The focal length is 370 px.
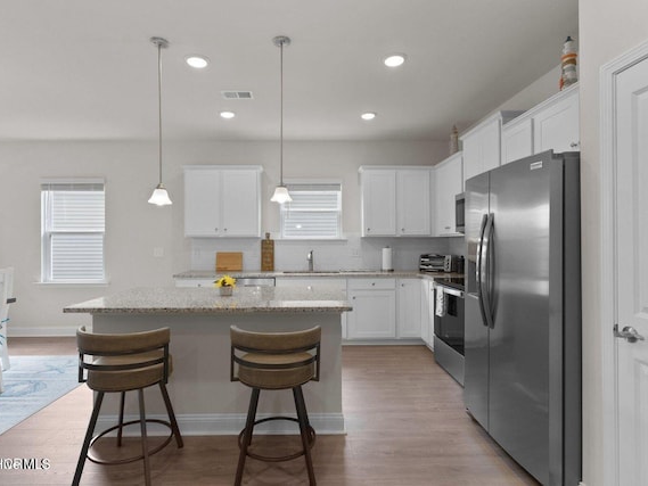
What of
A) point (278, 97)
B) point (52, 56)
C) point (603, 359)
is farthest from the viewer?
point (278, 97)

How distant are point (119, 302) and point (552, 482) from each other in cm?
265

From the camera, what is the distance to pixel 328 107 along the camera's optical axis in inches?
159

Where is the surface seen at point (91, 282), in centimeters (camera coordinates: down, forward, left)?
(57, 520, 333)

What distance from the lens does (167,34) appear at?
2.62 metres

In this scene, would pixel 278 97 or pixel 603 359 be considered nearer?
pixel 603 359

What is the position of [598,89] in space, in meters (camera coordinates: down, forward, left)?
(-0.74, 1.84, -1.33)

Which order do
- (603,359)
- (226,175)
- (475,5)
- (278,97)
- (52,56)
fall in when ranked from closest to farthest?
1. (603,359)
2. (475,5)
3. (52,56)
4. (278,97)
5. (226,175)

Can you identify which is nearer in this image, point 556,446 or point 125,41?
point 556,446

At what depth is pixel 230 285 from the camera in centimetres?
262

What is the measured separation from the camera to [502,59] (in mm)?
3079

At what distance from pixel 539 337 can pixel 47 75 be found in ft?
14.0

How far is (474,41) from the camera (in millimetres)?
2798

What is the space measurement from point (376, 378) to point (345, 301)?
151cm

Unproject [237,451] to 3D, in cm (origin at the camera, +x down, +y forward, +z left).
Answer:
(132, 234, 55)

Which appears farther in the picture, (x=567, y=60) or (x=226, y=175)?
(x=226, y=175)

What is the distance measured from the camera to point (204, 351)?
2.53 m

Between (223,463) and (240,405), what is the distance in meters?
0.41

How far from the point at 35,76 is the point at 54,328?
3.56m

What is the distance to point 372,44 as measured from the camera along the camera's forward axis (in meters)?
2.82

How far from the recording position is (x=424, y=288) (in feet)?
15.0

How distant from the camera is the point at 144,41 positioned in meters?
2.70

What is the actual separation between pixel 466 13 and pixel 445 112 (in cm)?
188
